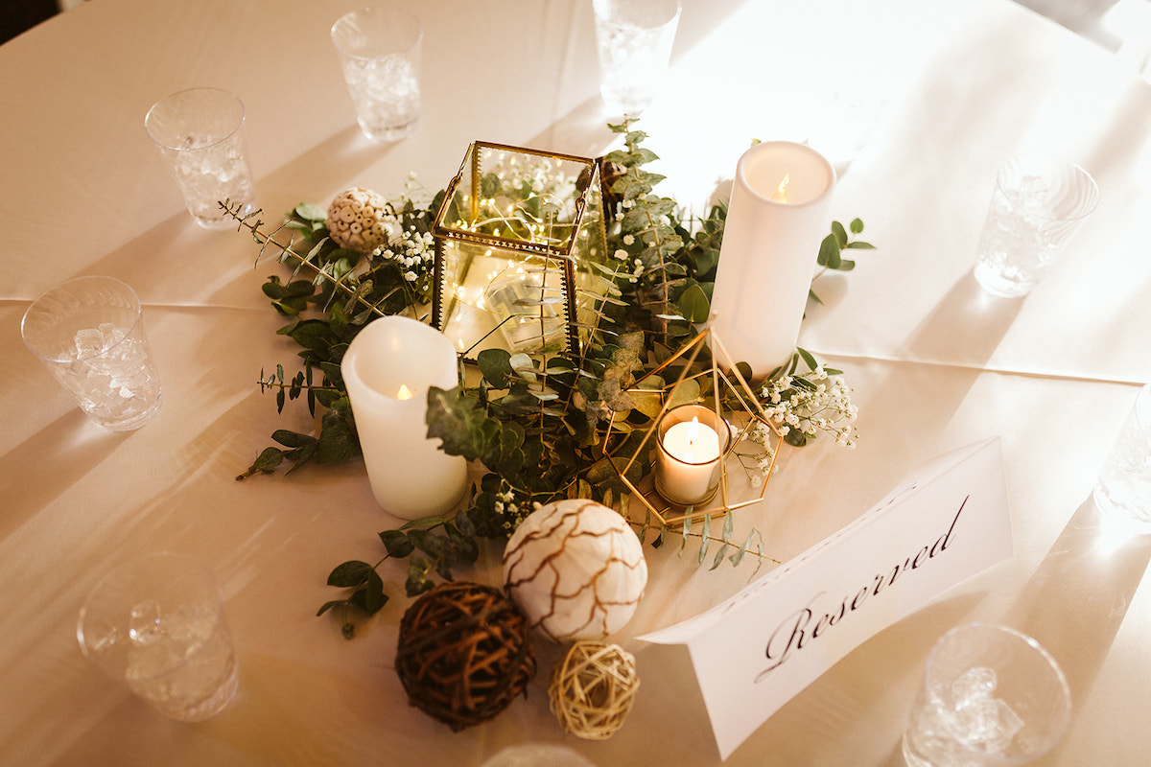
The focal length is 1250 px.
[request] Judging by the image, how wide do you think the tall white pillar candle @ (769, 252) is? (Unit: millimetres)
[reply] 65 millimetres, roughly.
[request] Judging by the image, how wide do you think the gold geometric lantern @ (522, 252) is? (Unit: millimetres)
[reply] 130 millimetres, roughly.
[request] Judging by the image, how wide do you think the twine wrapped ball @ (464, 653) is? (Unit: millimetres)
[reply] 90 millimetres, roughly.
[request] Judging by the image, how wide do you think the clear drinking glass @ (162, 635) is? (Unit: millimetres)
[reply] 87 millimetres, roughly.
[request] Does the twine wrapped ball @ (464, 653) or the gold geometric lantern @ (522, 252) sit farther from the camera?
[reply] The gold geometric lantern sits farther back.
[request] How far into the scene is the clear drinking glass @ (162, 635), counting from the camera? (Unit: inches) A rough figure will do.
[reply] Estimated at 32 inches.
